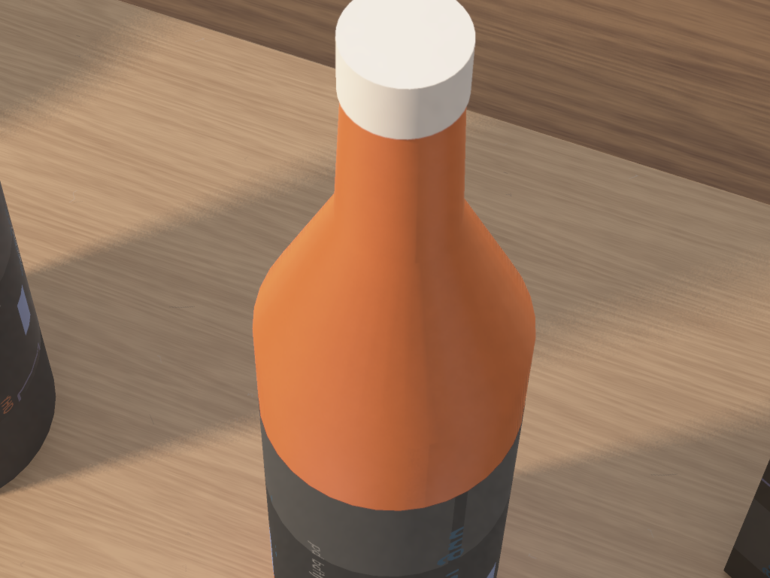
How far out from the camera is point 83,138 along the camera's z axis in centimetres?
74.6

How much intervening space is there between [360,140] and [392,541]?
0.150 m

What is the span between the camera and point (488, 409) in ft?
1.512

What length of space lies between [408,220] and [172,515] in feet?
0.887

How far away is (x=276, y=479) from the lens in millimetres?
513

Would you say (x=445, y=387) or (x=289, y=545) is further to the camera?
(x=289, y=545)

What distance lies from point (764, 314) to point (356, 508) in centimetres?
27.1

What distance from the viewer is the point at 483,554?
542 millimetres

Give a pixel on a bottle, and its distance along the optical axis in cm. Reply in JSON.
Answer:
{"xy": [393, 327], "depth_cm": 43.7}

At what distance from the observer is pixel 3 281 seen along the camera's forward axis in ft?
1.911

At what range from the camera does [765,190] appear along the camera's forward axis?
1794mm

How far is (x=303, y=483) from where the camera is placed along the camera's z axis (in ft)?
1.618

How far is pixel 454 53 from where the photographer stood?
379 mm

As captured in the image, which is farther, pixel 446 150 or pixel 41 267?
pixel 41 267

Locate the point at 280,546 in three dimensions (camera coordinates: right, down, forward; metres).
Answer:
(-0.032, 0.080, 0.552)

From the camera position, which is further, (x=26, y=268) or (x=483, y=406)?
(x=26, y=268)

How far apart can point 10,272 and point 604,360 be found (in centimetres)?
23.5

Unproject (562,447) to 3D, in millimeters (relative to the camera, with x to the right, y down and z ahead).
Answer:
(66, 59, 669)
